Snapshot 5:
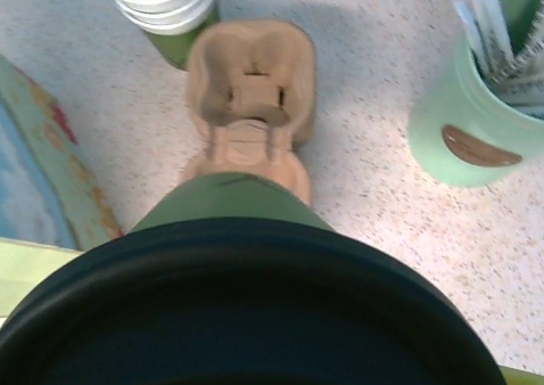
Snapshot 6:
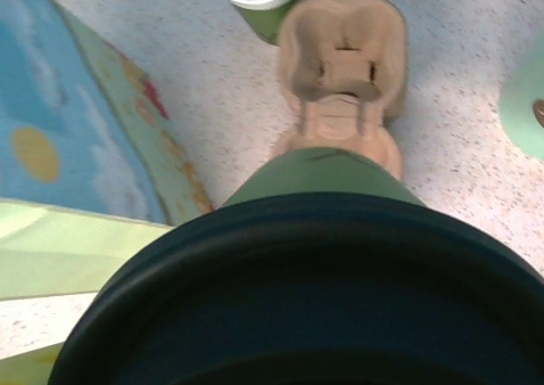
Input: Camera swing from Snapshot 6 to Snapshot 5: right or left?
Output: right
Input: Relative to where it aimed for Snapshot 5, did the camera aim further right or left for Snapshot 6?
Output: left
